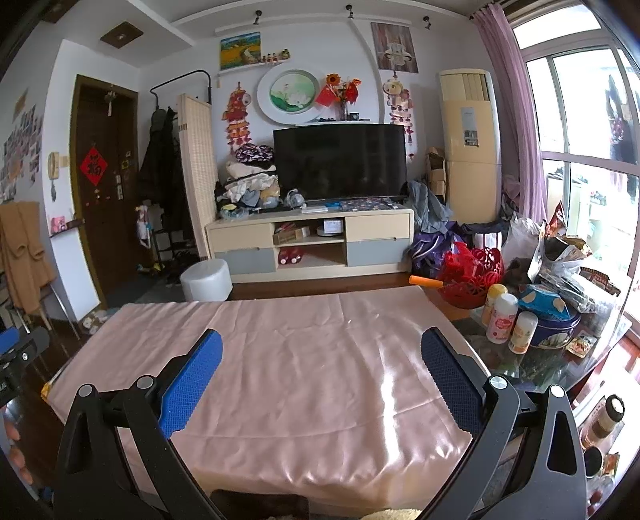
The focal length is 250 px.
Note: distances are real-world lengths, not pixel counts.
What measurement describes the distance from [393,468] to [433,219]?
1.73m

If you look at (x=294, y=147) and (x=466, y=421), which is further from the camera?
(x=294, y=147)

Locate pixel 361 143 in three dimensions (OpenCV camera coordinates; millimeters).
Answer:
(342, -979, 1840)

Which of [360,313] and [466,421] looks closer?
[466,421]

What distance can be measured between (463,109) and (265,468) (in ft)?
7.33

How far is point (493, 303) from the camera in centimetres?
44.8

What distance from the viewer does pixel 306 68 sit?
1676 millimetres

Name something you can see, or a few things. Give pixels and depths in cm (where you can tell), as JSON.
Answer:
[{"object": "blue tin", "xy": [556, 332]}, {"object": "small wrapper", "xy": [579, 345]}, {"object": "red basket", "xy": [468, 275], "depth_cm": 54.8}]

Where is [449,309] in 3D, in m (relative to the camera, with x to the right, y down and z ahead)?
(0.340, 0.122, 0.578)

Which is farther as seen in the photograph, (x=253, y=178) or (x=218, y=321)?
(x=253, y=178)

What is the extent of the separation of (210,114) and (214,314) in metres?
1.87

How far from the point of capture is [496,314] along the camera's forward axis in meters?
0.41

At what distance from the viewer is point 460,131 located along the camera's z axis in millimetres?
1504

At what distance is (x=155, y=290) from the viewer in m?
1.74

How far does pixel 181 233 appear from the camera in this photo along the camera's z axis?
2017 mm

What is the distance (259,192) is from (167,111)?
1380 mm

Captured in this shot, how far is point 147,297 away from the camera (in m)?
1.62

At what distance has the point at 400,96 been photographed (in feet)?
5.79
